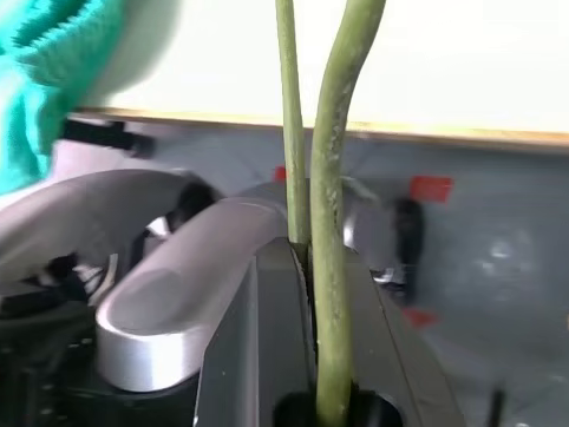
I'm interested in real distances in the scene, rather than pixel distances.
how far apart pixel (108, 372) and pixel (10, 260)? 0.156 m
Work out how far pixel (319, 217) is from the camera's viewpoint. 0.071 m
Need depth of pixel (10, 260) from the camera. 0.348 m
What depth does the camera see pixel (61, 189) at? 0.444 m
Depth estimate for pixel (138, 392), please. 0.256 m
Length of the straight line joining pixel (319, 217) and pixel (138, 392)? 0.227 m
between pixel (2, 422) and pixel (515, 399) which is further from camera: pixel (515, 399)
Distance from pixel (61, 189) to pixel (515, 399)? 0.755 m
